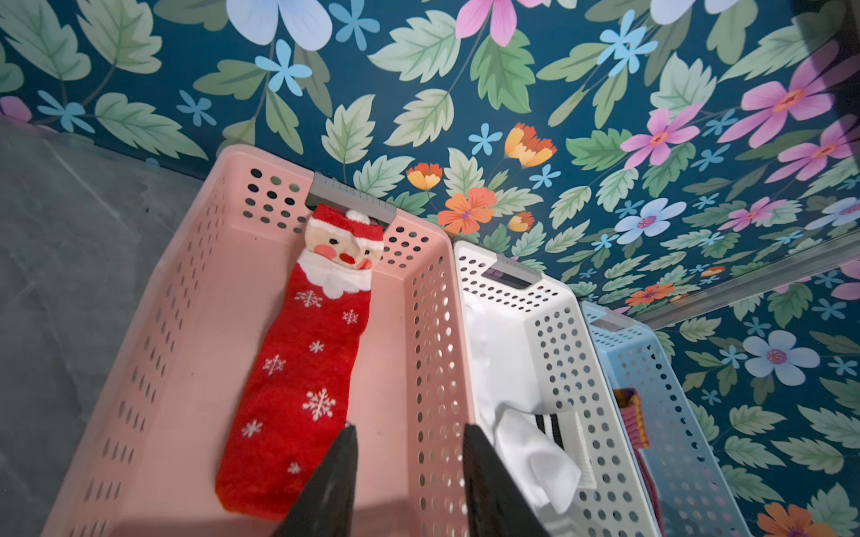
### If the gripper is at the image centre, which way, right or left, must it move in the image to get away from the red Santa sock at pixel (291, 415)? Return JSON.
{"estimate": "right"}

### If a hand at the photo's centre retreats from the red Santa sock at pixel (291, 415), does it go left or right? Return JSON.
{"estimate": "right"}

